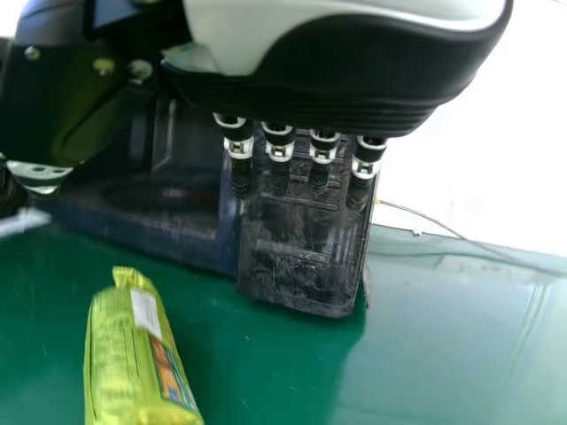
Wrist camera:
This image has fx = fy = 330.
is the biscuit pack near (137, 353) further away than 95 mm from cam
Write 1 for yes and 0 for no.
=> 1
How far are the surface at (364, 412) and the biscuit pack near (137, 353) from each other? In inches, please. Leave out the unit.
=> 5
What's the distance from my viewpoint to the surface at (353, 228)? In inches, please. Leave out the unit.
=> 9
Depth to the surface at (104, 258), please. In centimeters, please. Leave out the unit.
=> 29
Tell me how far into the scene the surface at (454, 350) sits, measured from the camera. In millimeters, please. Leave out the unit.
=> 234
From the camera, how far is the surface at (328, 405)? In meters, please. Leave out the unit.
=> 0.17
